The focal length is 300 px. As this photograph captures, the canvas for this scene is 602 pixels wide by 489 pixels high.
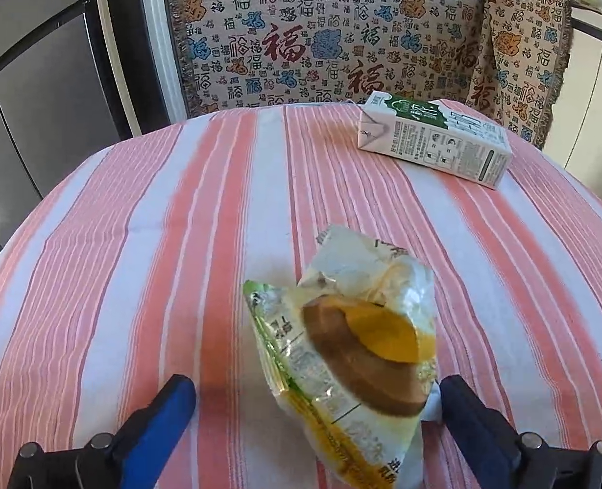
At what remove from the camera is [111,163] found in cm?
25.0

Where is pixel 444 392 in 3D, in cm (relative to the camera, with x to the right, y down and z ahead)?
(5.3, 5.3, 9.0)

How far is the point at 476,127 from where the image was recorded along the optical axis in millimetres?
195

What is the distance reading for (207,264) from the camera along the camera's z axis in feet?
0.496

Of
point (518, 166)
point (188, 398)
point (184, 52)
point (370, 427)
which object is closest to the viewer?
point (370, 427)

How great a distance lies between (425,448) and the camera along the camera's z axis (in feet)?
0.275

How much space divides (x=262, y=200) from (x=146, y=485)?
162mm

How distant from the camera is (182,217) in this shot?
18.0 centimetres

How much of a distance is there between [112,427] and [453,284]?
0.174 m

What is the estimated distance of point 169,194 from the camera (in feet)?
0.655

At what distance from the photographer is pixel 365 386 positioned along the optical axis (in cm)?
7.1

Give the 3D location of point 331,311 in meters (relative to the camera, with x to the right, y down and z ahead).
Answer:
(0.009, 0.019, 0.083)

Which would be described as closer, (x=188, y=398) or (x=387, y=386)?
(x=387, y=386)

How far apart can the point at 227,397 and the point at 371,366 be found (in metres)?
0.062

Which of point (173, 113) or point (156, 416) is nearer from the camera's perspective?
point (156, 416)

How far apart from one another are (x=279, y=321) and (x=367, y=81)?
3.031ft

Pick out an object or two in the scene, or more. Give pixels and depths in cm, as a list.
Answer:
- counter (75, 269): 15.6 cm
- crumpled snack wrapper (349, 357): 7.5 cm
- milk carton (435, 139): 19.3 cm

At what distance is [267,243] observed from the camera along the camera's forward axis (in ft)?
0.523
